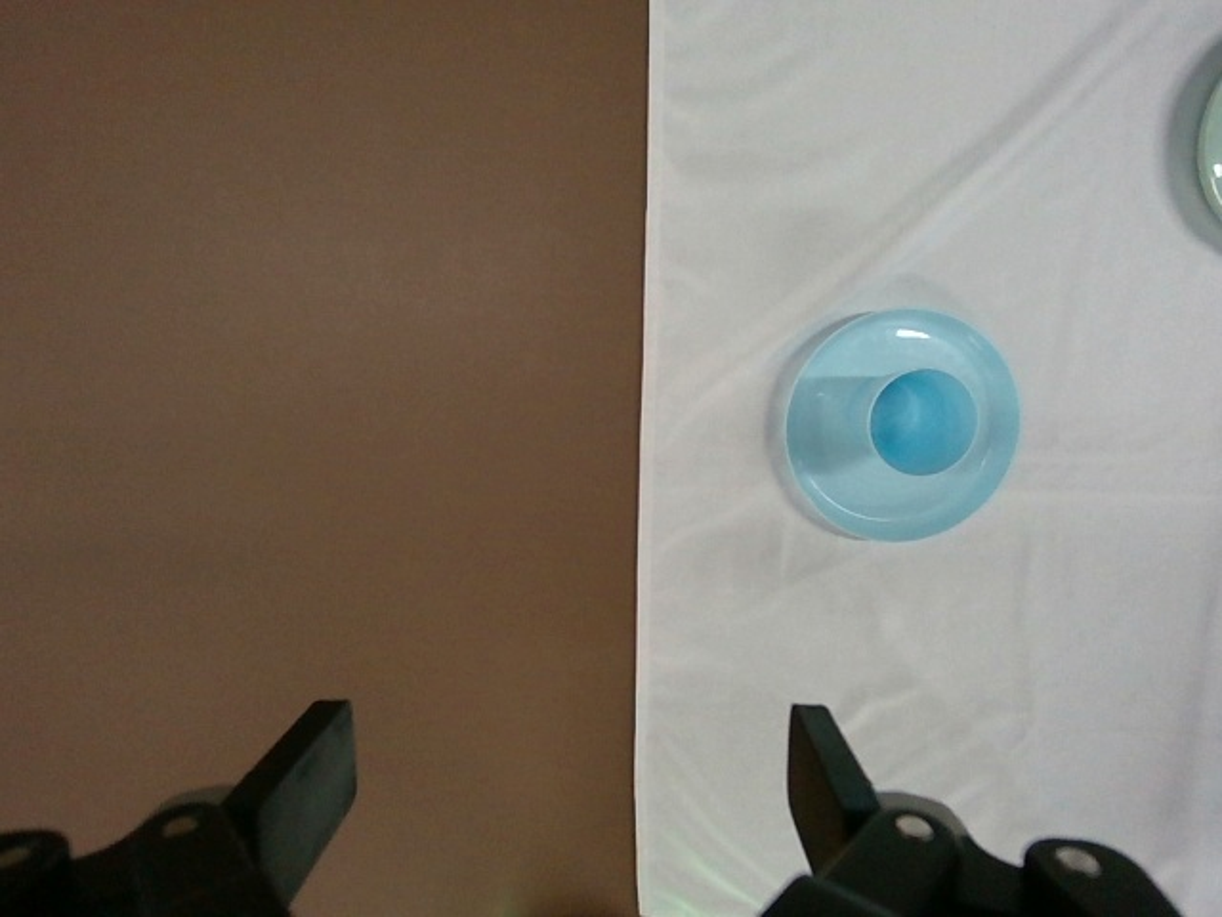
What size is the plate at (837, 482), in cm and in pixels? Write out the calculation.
Real size ≈ 18.8 cm
Edges: (779, 425), (1018, 425)
Size in the image = 1018 − 779 = 239 px
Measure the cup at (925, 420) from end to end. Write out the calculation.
Real size ≈ 8.2 cm
Edges: (875, 446), (971, 398)
Size in the image = √((971 − 875)² + (446 − 398)²) = 107 px
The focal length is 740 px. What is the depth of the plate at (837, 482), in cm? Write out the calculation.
Depth = focal length × real size ÷ size in the image = 740 × 18.8 ÷ 239 = 58.2 cm
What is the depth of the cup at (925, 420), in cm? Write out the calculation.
Depth = focal length × real size ÷ size in the image = 740 × 8.2 ÷ 107 = 56.7 cm
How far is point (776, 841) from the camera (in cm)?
65.7
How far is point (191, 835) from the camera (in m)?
0.103
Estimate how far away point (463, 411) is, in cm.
59.7
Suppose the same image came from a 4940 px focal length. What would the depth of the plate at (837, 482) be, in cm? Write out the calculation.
Depth = focal length × real size ÷ size in the image = 4940 × 18.8 ÷ 239 = 388.6 cm
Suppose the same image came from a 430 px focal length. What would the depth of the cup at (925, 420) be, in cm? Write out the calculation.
Depth = focal length × real size ÷ size in the image = 430 × 8.2 ÷ 107 = 33.0 cm
